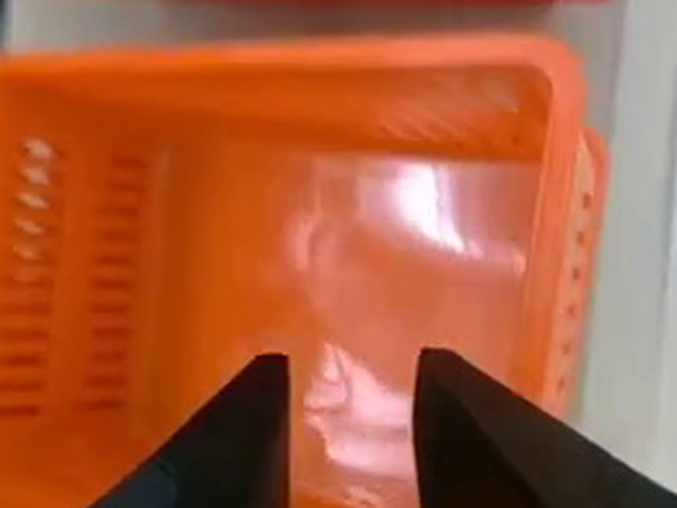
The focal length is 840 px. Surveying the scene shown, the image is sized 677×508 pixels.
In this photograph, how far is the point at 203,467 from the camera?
0.232 ft

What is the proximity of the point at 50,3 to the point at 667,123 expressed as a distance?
259mm

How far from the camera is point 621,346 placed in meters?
0.378

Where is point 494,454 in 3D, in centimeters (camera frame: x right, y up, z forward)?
(1.4, -1.8, 7.7)

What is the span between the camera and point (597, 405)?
0.381 m

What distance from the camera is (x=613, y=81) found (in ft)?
1.227

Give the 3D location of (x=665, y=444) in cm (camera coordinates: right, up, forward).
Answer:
(14.1, -8.3, 37.6)

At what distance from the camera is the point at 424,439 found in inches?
3.88

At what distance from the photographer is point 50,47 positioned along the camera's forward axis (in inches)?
11.14

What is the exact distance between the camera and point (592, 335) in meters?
0.380

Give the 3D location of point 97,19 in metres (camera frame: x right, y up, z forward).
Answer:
(-0.084, 0.081, 0.281)

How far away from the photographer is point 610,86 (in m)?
0.374

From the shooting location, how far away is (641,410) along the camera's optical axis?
37.7 cm
